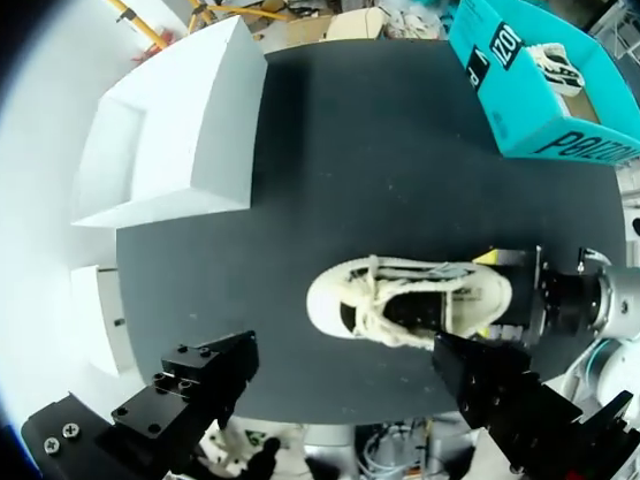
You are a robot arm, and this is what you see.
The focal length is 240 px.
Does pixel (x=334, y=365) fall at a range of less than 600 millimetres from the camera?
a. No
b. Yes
b
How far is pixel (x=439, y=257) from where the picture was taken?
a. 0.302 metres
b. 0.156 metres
a
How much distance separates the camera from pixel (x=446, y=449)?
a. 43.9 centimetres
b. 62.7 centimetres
b
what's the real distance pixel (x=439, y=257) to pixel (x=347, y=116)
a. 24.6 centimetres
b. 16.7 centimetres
a
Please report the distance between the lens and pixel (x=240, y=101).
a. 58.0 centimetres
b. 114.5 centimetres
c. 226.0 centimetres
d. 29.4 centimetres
d
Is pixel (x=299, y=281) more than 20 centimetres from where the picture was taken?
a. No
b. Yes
b
